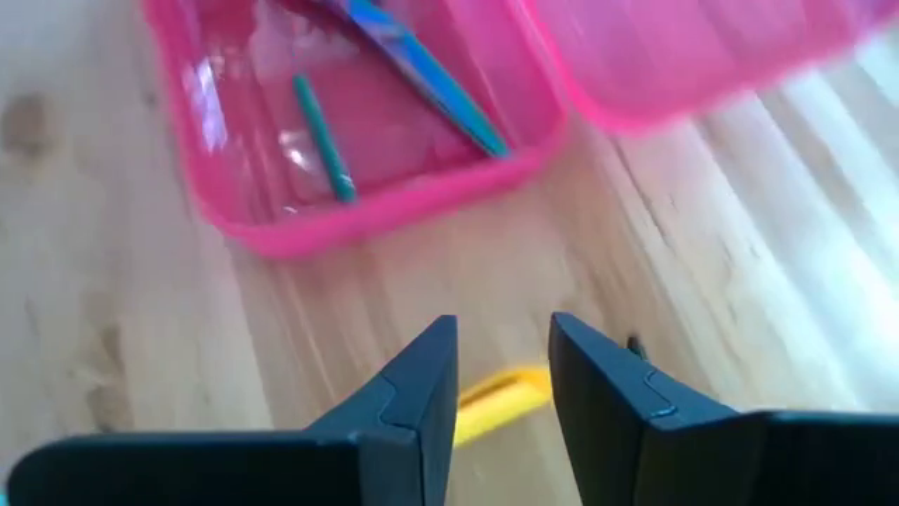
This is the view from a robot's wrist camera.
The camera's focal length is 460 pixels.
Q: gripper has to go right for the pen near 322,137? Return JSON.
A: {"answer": false}
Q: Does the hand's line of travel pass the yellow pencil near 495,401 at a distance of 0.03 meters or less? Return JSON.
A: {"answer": false}
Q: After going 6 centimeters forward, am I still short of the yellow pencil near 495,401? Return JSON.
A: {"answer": false}
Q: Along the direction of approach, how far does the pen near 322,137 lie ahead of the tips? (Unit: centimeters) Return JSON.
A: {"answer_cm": 10.7}
